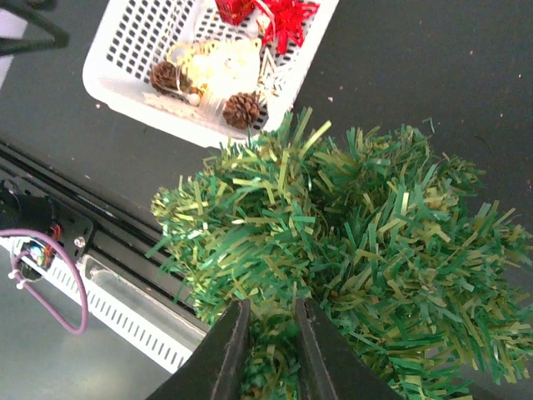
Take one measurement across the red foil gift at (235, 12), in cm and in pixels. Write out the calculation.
Actual span: about 4.1 cm
Edge pixels: (219, 12), (251, 12)
Apparent span = 251 - 219 = 32 px
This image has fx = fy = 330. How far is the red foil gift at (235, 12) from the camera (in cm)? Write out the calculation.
Distance = focal length * actual span / apparent span = 330 * 4.1 / 32 = 42.3 cm
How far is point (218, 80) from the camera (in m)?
0.405
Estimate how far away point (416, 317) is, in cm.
13.4
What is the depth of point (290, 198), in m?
0.125
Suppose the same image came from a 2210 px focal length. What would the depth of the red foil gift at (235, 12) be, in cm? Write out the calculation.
Distance = focal length * actual span / apparent span = 2210 * 4.1 / 32 = 283.2 cm
